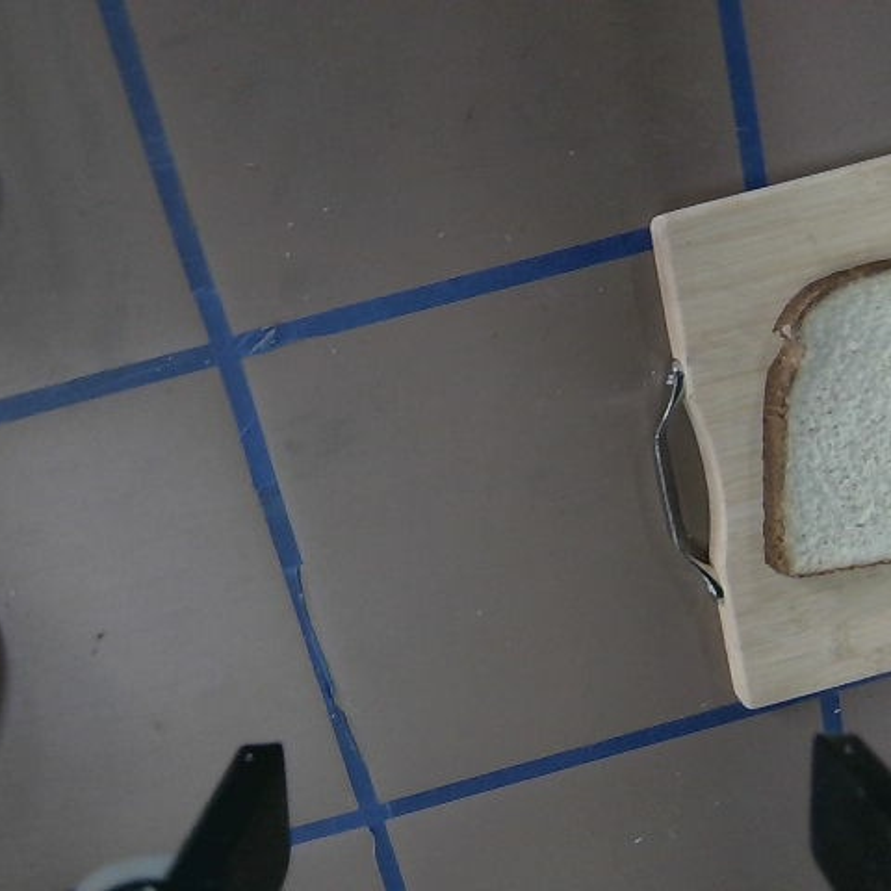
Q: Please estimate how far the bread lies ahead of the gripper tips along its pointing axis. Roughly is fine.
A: approximately 23 cm
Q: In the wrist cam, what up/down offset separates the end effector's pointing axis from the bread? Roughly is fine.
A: up 6 cm
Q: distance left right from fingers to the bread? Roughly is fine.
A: right 17 cm
